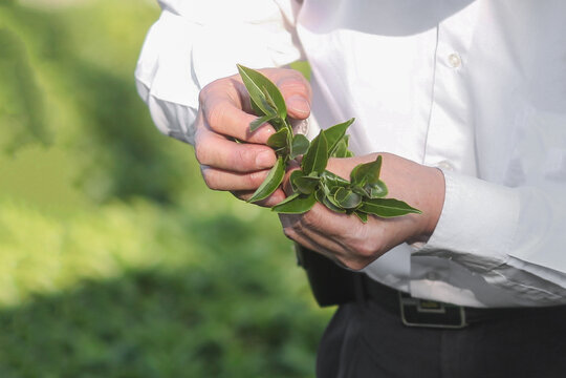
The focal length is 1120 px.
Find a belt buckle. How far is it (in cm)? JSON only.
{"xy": [431, 313], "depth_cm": 89.2}
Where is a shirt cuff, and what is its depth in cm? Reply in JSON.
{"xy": [474, 223], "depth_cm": 78.6}
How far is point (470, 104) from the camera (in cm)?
83.9
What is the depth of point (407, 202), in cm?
75.7
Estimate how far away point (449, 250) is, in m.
0.796
